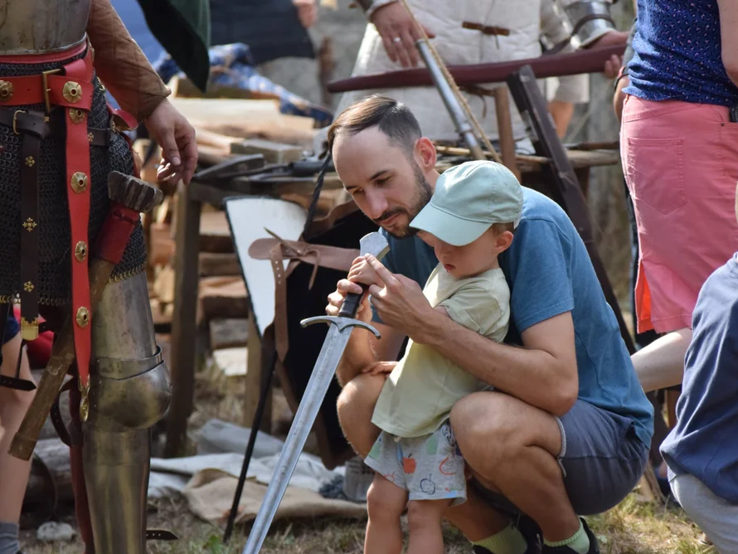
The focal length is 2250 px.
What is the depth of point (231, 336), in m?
11.328
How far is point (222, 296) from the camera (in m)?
11.031
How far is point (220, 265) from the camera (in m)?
11.320
